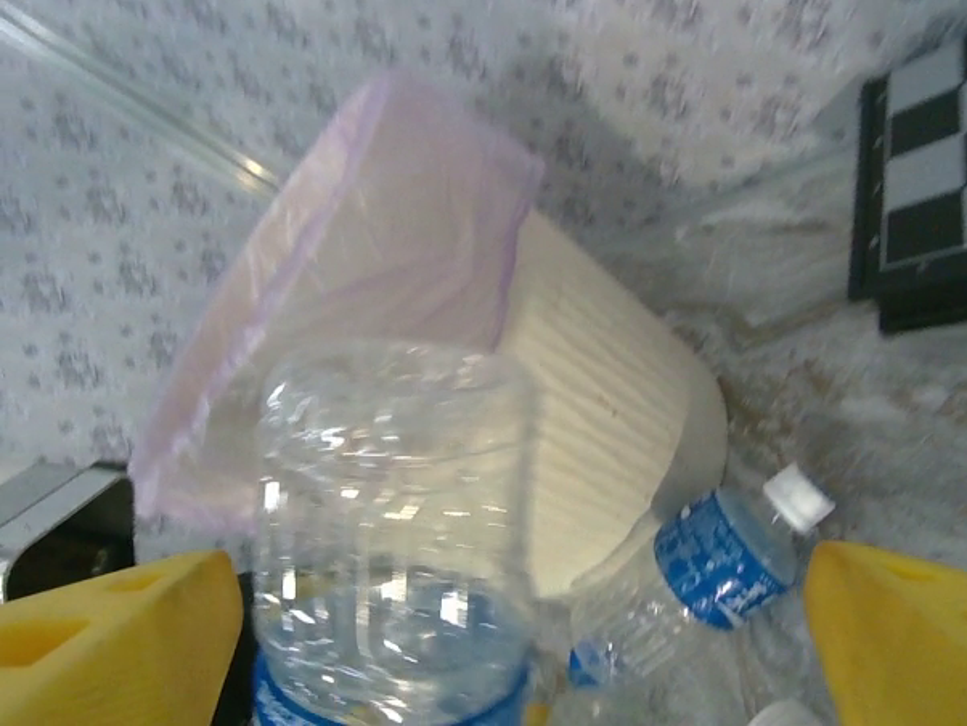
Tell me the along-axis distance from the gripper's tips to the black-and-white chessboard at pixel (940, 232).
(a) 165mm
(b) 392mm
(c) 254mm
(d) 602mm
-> (c)
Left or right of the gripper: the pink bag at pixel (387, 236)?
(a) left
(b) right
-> (a)
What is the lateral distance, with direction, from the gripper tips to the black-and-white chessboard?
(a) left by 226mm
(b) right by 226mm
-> (b)
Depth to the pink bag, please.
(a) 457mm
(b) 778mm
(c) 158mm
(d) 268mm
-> (d)
